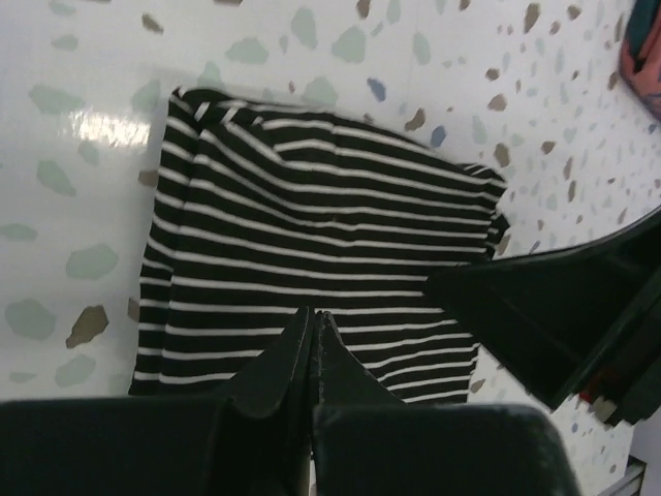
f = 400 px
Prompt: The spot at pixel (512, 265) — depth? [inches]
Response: About 7.2 inches

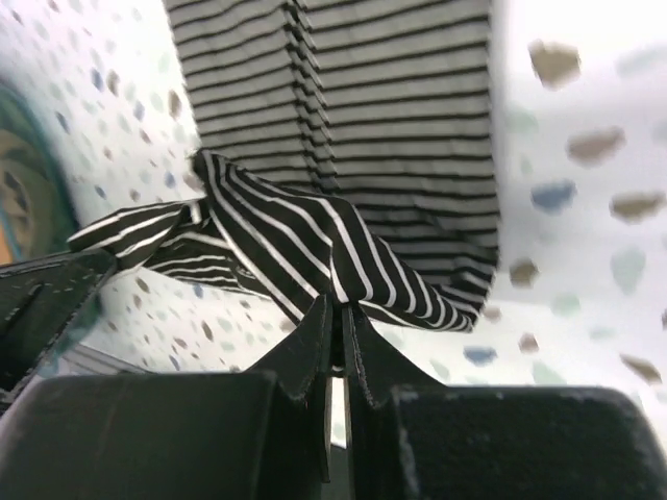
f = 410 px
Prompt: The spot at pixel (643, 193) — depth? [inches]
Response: About 6.6 inches

